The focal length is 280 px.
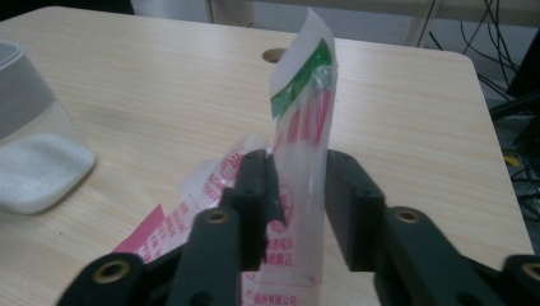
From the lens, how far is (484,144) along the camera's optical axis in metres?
0.243

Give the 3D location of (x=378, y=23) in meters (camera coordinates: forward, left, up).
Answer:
(2.243, -0.899, 1.064)

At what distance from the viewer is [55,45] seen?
44.0 cm

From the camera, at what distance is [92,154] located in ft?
0.809

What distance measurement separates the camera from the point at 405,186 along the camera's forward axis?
215mm

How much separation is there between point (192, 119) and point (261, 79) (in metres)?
0.107

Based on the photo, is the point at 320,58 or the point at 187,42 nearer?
the point at 320,58

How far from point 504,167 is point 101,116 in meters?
0.388

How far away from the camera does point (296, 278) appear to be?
8.3 centimetres

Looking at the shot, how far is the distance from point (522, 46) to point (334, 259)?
1724mm

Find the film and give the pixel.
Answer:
[303,96]

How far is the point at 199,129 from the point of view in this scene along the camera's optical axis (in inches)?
11.14

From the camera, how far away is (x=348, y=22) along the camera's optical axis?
227.5 cm

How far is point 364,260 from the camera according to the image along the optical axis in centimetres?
7.6

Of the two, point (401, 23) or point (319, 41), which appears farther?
point (401, 23)

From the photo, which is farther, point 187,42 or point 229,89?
point 187,42

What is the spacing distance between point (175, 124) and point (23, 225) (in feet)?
0.481

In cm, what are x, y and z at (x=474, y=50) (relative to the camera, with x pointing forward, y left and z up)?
(154.7, -116.1, 58.5)
